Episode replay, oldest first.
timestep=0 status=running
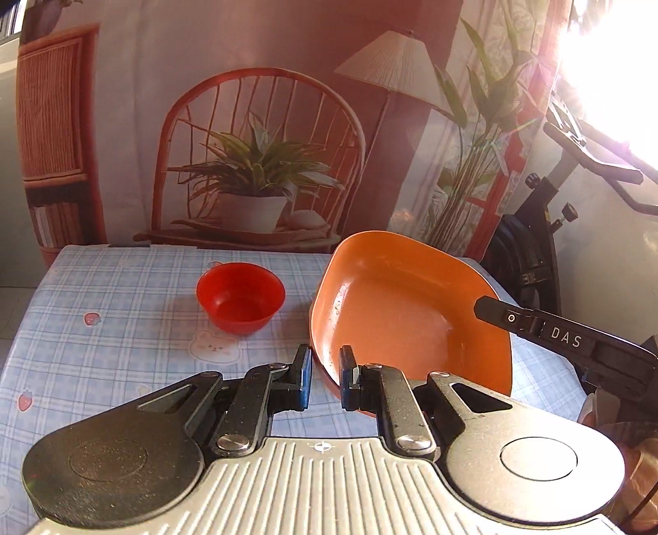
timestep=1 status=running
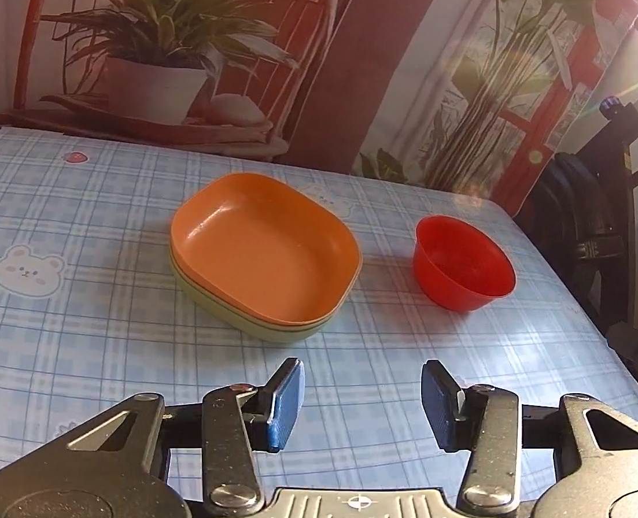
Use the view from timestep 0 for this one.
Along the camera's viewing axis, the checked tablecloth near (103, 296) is 37.2cm out.
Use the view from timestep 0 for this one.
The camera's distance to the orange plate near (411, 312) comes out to 20.1cm.
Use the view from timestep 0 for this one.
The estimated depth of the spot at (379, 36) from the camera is 41.6cm.
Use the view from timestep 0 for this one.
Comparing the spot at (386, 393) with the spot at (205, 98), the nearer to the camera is the spot at (386, 393).
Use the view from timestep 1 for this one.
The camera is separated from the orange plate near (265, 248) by 37.2cm.
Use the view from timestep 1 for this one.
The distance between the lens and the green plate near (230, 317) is 30.1cm.
